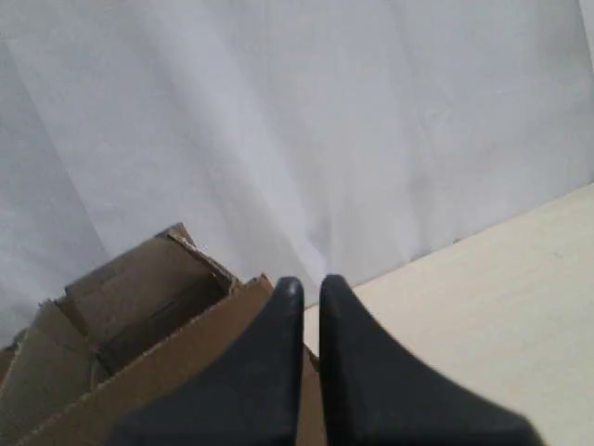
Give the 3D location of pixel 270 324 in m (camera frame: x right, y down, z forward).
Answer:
(-0.005, 0.023, 0.088)

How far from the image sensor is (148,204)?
0.618 m

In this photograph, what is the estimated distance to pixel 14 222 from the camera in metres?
0.611

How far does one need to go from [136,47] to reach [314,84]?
221mm

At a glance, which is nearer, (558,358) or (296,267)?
(558,358)

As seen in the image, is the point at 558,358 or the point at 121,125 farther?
the point at 121,125

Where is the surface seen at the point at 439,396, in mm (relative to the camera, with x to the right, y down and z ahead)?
(20, 26, 63)

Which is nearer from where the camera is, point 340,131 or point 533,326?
point 533,326

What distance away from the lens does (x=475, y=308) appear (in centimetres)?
50.8

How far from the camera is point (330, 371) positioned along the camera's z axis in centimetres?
9.3

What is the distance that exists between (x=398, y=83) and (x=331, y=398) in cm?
55.5

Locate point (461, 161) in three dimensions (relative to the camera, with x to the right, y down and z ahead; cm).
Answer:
(23.0, -6.2, 63.8)

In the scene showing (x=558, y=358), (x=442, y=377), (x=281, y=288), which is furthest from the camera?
(x=558, y=358)

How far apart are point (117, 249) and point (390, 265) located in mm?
390

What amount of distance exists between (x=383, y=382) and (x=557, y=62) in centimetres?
66.3

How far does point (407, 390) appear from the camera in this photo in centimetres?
6.5

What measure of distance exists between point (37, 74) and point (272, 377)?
609mm

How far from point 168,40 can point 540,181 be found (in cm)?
53.9

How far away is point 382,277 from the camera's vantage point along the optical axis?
66.9cm

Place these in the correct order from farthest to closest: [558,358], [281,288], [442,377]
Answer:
[558,358] > [281,288] > [442,377]

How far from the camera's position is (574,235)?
549mm

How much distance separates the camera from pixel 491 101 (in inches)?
24.13

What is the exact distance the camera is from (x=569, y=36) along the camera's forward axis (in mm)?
593
